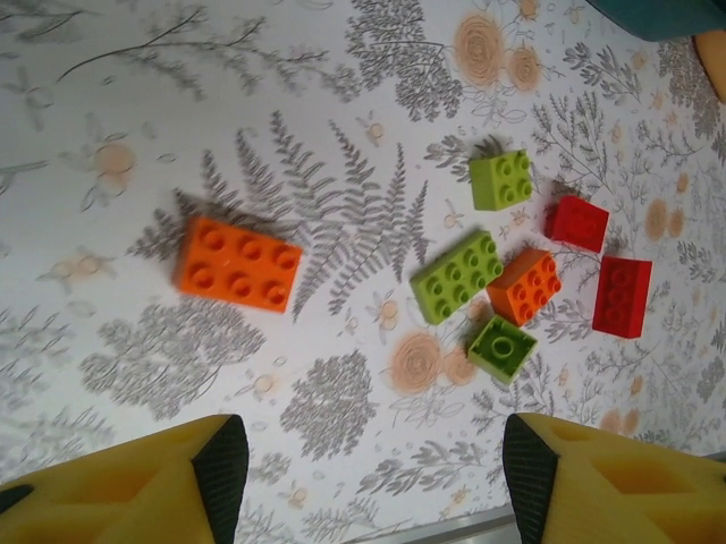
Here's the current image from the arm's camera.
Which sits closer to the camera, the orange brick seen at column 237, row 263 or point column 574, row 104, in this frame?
The orange brick seen at column 237, row 263 is closer.
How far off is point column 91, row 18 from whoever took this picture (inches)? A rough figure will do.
About 6 inches.
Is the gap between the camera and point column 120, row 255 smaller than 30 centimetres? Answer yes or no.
yes
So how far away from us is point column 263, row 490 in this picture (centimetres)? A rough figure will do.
It's about 23 centimetres away.
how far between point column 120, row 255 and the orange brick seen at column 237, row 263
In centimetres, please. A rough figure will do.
It comes to 5 centimetres.
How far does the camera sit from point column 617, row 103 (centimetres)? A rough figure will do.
Around 35 centimetres.
